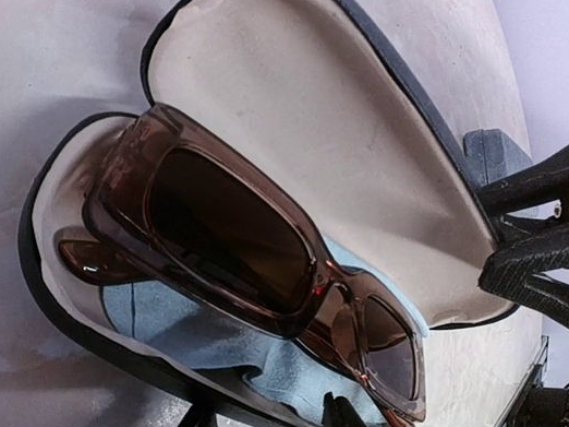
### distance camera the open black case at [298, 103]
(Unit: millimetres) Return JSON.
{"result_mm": 94}

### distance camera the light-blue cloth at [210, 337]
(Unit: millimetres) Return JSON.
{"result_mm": 80}

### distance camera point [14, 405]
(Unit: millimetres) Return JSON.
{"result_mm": 71}

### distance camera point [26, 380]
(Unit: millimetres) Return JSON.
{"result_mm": 75}

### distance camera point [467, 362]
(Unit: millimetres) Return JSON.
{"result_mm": 262}

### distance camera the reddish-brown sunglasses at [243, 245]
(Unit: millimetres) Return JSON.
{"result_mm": 82}

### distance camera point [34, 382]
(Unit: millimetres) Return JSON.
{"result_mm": 76}

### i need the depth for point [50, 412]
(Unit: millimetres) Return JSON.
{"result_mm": 78}

